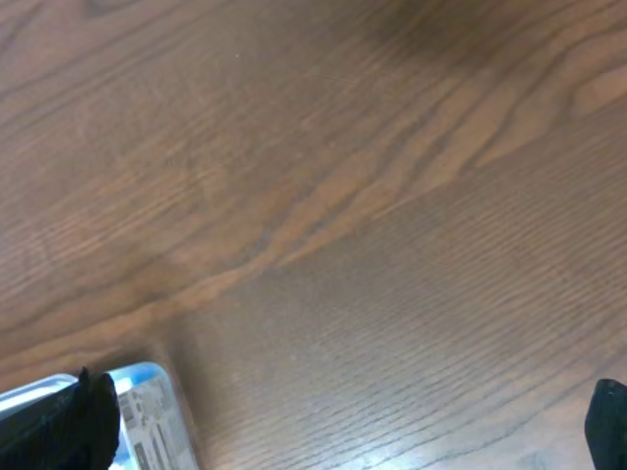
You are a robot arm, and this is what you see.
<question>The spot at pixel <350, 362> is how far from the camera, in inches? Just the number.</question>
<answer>12.7</answer>
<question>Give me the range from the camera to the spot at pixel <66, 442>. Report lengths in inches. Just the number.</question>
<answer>3.2</answer>
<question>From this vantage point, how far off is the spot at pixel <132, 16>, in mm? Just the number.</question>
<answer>383</answer>
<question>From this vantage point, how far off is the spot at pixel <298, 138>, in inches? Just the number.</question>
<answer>13.4</answer>
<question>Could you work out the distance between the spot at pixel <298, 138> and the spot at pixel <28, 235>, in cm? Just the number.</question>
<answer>23.6</answer>
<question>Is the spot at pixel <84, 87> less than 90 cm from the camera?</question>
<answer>yes</answer>
